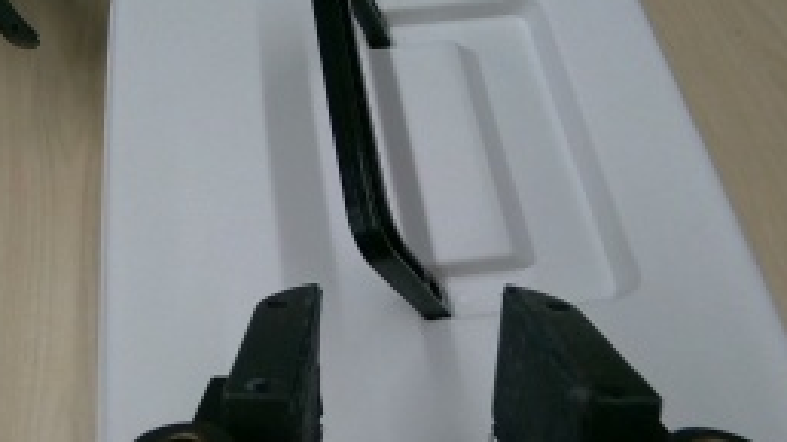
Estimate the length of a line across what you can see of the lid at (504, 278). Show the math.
Actual size ≈ 17.7 cm
Endpoints: (102, 278), (761, 278)
Size in the image = 761 - 102 = 659 px
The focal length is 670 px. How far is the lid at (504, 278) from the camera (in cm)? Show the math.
Depth = focal length * actual size / size in the image = 670 * 17.7 / 659 = 18.0 cm
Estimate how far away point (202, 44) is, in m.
0.21
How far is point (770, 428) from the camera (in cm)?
15.8
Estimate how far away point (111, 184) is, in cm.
19.2
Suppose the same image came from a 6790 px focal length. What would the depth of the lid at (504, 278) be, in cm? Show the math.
Depth = focal length * actual size / size in the image = 6790 * 17.7 / 659 = 182.4 cm
